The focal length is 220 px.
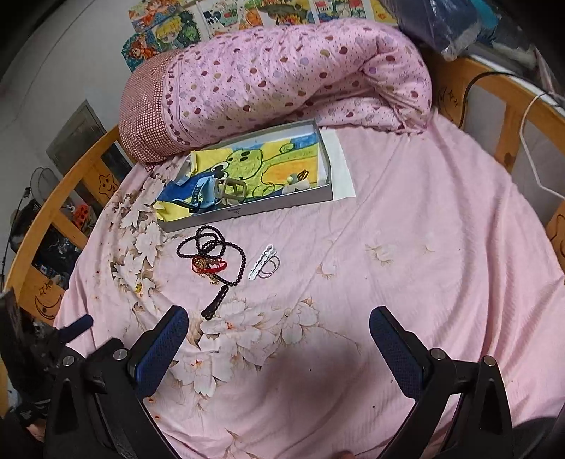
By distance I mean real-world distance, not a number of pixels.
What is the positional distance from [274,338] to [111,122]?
1.72 metres

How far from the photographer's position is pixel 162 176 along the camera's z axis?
1.925 ft

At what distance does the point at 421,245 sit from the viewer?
238 millimetres

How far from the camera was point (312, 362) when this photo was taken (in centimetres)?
21.0

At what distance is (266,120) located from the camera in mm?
508

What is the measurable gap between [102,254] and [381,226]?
634mm

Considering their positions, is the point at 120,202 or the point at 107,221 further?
the point at 120,202

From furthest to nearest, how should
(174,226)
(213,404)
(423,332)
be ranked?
1. (174,226)
2. (213,404)
3. (423,332)

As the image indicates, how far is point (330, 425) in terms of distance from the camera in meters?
0.16

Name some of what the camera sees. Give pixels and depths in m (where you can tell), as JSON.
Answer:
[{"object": "blue watch", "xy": [203, 196], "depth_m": 0.395}, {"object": "pale buckle", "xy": [233, 191]}, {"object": "dark hair tie", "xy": [303, 174]}]

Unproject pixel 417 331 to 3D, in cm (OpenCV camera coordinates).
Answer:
(15.0, 9.2, 18.6)

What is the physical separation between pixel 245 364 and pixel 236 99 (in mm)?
524

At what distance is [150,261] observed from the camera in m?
0.38

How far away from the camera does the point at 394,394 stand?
0.517 feet

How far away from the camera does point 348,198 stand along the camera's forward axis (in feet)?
1.08

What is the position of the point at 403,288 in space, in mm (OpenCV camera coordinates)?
(146, 49, 220)

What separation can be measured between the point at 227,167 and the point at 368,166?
31.8 centimetres

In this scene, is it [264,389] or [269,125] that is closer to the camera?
[264,389]
